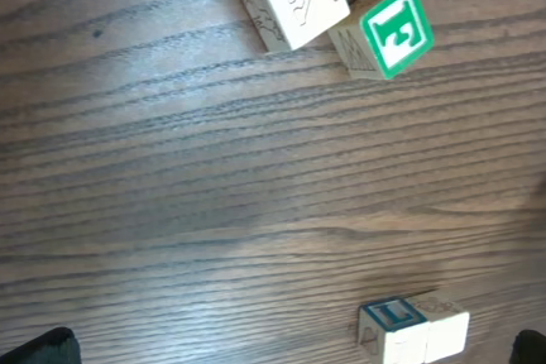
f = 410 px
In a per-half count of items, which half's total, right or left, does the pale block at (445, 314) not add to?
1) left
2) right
1
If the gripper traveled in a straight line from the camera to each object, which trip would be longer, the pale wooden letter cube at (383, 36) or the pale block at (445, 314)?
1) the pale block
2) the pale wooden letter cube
1
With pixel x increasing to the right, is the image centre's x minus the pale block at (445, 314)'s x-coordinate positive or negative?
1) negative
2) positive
1
